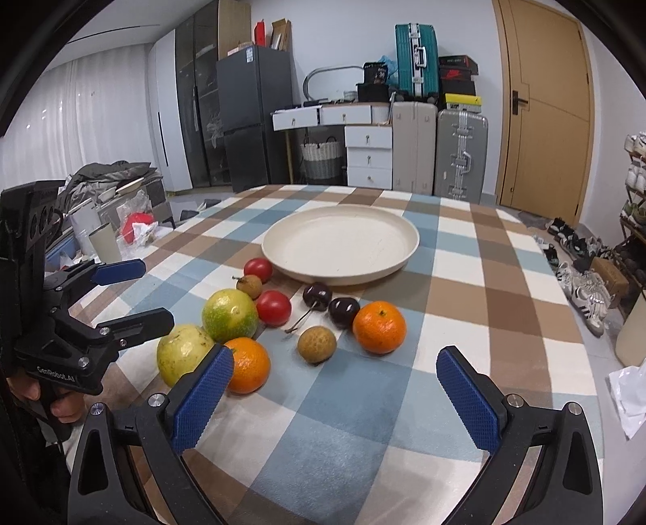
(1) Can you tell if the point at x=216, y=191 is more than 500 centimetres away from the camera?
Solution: No
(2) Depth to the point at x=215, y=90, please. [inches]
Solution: Maybe 76.8 inches.
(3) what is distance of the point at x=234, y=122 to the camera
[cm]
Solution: Roughly 200.9 centimetres.
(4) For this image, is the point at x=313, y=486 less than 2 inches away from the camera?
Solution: No
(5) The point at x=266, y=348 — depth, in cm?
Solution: I'd estimate 22.6 centimetres.
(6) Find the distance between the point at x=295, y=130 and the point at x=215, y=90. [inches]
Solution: About 46.8 inches.
